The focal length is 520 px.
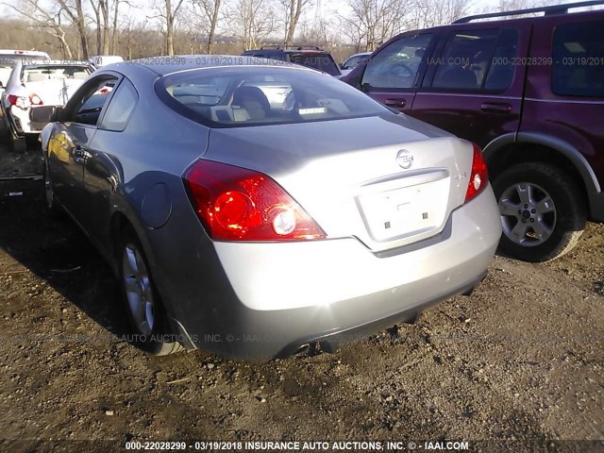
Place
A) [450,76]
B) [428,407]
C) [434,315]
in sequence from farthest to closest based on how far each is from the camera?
1. [450,76]
2. [434,315]
3. [428,407]

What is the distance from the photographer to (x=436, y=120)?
15.1 feet

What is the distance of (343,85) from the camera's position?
11.4ft

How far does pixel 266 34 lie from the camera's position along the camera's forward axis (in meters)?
29.4

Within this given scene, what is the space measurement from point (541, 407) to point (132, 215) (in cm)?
213

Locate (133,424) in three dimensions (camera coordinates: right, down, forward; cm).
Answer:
(-75, 88, 230)

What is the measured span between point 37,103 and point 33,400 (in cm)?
744

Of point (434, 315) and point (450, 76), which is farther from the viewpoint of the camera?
point (450, 76)

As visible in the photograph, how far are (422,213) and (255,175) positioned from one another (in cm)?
78

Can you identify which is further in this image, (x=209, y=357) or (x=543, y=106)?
(x=543, y=106)

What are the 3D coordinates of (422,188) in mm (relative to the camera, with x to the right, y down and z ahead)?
(536, -170, 2316)

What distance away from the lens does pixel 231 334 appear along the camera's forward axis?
213cm

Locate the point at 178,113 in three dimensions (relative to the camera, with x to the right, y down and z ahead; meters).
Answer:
(-0.61, -0.56, 2.58)

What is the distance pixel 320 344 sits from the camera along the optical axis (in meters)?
2.23

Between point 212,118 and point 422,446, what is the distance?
1768 mm

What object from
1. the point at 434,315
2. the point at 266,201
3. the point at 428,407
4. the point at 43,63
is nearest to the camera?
the point at 266,201

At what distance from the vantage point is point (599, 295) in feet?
11.6

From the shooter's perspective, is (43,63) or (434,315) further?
(43,63)

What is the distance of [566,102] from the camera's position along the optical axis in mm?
3689

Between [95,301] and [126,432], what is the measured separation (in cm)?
138

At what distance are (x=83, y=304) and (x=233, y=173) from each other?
74.1 inches

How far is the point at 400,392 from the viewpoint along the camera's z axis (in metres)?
2.52

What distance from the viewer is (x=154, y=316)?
2602 mm
